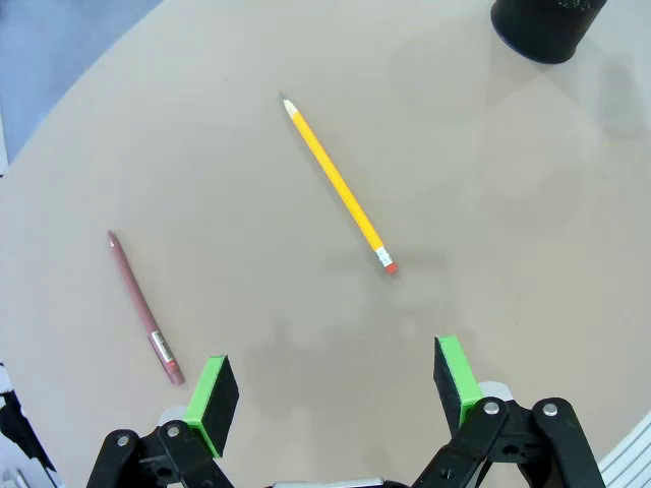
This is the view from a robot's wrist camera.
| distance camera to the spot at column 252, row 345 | 10.1 in. |
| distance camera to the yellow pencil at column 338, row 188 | 10.0 in. |
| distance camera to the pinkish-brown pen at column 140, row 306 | 10.7 in. |
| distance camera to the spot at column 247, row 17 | 11.3 in. |
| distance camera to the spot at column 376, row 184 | 10.0 in. |
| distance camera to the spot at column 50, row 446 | 11.1 in. |
